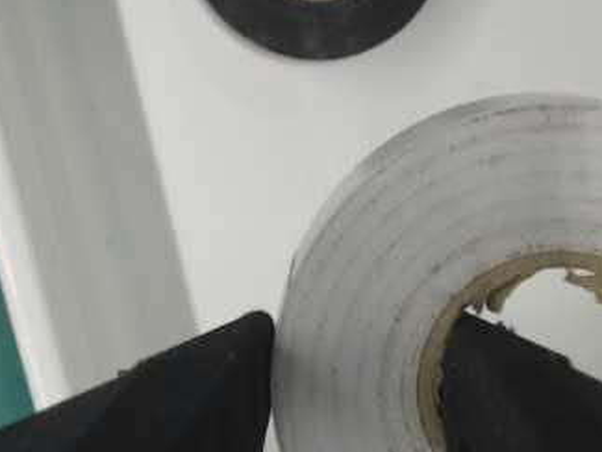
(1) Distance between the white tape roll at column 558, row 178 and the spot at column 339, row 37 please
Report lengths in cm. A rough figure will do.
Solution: 16
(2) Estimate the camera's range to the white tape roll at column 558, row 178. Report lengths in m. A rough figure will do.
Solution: 0.15
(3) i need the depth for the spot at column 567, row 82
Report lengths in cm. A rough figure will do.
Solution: 33
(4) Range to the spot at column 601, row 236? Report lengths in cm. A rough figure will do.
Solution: 15
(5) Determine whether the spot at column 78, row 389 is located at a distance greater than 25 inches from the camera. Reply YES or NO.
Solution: NO.
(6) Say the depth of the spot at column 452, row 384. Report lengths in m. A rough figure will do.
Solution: 0.14
